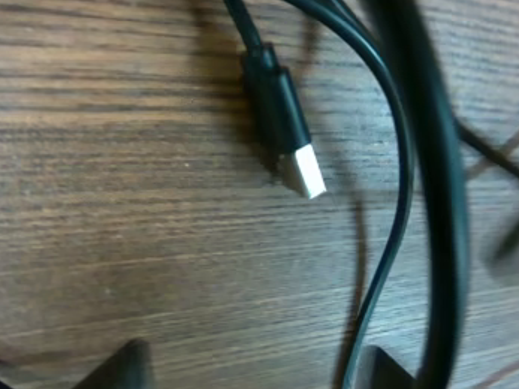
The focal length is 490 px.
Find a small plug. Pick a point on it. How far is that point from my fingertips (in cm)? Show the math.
Where the fingertips would meet: pixel (257, 368), depth ≈ 9.5 cm
Small plug: pixel (268, 83), depth ≈ 10.5 cm
Ahead = object depth - fingertip depth = 10.5 - 9.5 = 1.0 cm
Right of the fingertips ≈ 0.2 cm
Down from the fingertips ≈ -5.8 cm
Total distance = sqrt(ahead^2 + right^2 + down^2) = sqrt(1.0^2 + 0.2^2 + (-5.8)^2) = 5.9 cm
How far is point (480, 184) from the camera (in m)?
0.150
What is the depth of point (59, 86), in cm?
9.5
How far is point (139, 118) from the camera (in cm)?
10.3
